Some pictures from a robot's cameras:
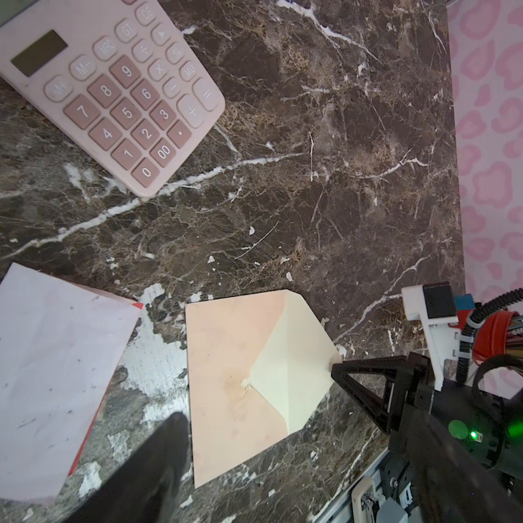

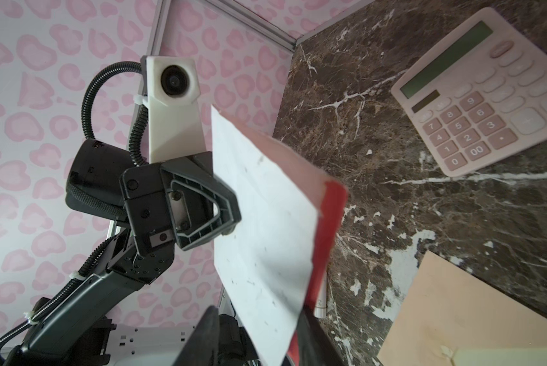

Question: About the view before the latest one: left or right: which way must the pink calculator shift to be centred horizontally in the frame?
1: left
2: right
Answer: 2

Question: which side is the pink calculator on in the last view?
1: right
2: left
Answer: 1

